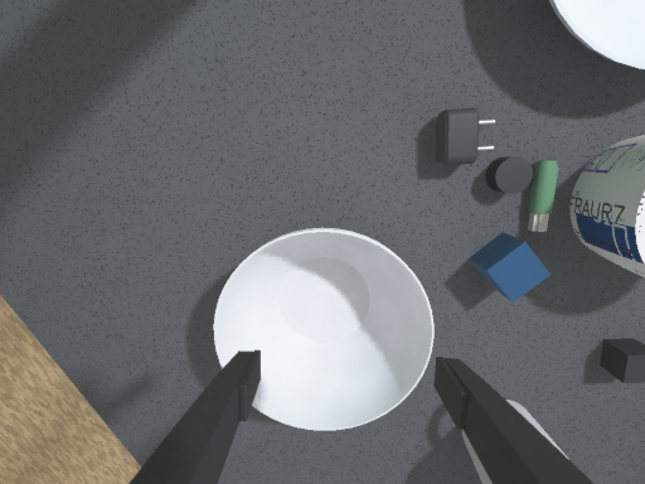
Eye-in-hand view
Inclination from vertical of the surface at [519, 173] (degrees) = 90
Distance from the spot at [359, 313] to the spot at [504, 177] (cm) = 16.2
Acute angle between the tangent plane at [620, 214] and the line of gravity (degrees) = 2
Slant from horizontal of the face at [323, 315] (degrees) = 0
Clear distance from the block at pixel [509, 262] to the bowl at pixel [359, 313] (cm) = 5.7
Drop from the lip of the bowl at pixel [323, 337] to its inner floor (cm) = 6.5
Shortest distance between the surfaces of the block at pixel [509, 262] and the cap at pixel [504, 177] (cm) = 3.4
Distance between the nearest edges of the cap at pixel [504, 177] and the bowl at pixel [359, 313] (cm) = 9.8
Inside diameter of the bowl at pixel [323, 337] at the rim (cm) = 15.2
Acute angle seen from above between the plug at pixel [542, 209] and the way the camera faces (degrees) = 4
